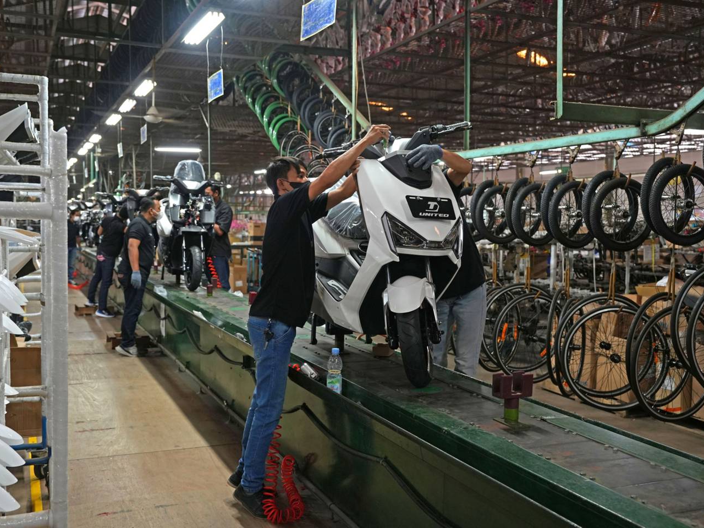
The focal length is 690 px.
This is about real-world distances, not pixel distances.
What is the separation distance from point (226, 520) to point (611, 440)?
74.3 inches

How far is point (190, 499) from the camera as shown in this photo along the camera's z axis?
11.8 ft

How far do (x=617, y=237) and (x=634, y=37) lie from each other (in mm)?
4367

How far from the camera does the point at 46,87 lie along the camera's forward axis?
2.63 m

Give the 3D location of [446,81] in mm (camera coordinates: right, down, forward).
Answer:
(1466, -2842, 10667)

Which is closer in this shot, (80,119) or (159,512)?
(159,512)

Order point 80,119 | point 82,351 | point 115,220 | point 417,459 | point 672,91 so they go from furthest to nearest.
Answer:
point 80,119 → point 672,91 → point 115,220 → point 82,351 → point 417,459

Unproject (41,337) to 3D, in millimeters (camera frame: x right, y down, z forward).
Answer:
(-1328, 317, 2951)

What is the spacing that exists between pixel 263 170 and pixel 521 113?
14290 mm

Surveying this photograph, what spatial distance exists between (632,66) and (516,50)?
6.38 feet

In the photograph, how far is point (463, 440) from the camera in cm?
234

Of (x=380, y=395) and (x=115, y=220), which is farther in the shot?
(x=115, y=220)

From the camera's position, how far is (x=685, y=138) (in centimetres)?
1227

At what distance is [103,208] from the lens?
1539 centimetres

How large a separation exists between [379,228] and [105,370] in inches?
178

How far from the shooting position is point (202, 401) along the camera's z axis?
18.4 feet

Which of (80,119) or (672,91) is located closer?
(672,91)

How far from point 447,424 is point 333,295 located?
132cm

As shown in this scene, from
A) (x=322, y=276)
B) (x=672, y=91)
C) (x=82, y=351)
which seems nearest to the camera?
(x=322, y=276)

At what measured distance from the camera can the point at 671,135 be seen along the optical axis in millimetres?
14931

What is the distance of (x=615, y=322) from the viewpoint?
528 centimetres

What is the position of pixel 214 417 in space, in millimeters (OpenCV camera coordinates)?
(-1027, 1147, 5154)

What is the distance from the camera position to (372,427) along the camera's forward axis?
285cm
